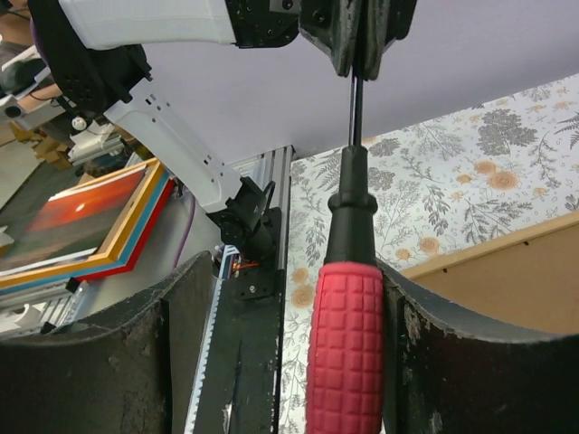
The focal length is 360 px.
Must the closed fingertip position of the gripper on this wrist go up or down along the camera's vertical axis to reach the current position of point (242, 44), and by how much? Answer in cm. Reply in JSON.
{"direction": "up", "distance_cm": 16.6}

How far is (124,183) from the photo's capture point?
0.913 m

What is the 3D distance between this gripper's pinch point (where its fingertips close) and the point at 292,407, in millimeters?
361

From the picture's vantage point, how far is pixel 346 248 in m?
0.105

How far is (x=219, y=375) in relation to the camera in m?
0.502

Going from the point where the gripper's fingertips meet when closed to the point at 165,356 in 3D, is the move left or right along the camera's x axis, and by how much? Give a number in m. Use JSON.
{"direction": "left", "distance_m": 0.030}

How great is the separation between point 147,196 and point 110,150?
2.087 ft

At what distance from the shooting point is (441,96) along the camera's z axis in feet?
2.426

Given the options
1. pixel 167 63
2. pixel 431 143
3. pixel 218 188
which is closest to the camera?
pixel 218 188

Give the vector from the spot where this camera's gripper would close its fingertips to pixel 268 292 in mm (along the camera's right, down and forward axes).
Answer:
(-29, 99, 410)

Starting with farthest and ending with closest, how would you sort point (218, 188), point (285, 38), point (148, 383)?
point (218, 188) → point (285, 38) → point (148, 383)

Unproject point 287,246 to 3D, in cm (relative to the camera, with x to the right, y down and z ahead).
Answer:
(-0.1, 5.0, 63.0)

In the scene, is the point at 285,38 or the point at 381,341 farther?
the point at 285,38

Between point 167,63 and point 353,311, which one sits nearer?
point 353,311

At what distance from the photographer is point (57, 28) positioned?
0.338m

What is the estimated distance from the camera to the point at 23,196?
382.3 cm

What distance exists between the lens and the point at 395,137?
712 millimetres

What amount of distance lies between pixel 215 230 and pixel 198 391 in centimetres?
32.3

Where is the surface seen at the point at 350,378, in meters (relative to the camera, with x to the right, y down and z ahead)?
(0.016, 0.041, 0.090)

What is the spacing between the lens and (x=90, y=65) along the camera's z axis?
0.367 meters

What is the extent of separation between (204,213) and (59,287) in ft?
1.177

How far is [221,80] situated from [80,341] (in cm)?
75.2

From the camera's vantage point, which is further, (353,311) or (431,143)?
(431,143)

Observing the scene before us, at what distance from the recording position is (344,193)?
113 mm

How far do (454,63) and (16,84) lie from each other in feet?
2.615

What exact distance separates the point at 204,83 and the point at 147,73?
338mm

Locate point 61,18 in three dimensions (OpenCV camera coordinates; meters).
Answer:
(-0.216, -0.190, 0.333)
